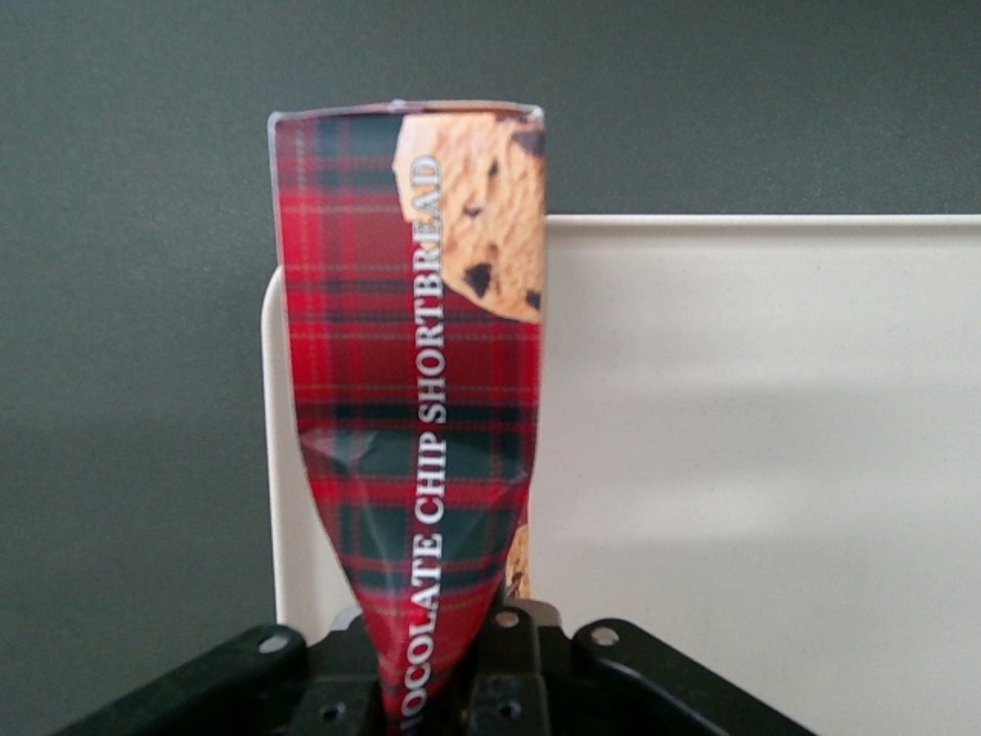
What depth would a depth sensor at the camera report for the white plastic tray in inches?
8.0 in.
